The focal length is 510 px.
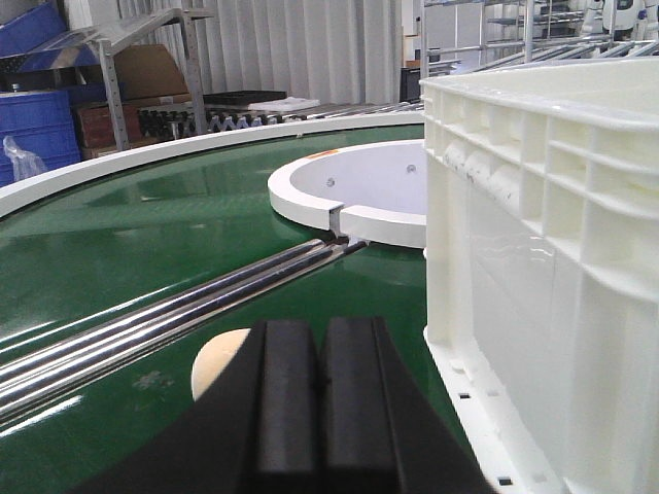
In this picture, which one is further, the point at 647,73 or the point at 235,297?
the point at 235,297

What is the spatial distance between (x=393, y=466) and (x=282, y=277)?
21.77 inches

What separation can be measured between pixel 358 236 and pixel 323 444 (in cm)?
60.9

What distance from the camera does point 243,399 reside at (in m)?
0.085

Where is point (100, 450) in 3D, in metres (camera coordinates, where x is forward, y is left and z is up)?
(0.367, 0.157, -0.164)

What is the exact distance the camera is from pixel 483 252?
31.2 centimetres

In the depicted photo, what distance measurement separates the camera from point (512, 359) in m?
0.287

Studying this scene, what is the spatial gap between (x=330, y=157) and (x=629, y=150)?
96.1 centimetres

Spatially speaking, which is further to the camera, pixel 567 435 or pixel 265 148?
pixel 265 148

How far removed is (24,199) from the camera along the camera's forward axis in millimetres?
1046

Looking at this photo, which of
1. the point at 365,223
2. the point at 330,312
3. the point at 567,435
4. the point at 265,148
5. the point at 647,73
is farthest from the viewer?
the point at 265,148

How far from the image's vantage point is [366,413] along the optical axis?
0.084m

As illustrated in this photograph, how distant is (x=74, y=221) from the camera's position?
90.8 cm

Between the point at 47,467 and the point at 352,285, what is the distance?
1.101ft

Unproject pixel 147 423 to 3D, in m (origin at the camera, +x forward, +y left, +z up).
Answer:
(0.390, 0.130, -0.153)

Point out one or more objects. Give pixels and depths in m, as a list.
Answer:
- box wall [536,287]: 0.228 m

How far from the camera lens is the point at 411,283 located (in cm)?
57.2

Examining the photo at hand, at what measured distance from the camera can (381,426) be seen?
8.1cm
